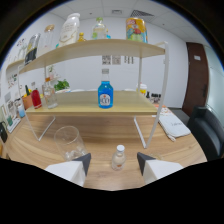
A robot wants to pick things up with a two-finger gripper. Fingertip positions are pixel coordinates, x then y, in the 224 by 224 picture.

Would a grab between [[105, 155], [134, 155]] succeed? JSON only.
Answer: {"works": true}

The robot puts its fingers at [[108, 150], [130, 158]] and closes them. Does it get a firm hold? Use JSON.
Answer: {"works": true}

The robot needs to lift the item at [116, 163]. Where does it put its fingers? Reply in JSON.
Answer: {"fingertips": [[106, 154], [133, 156]]}

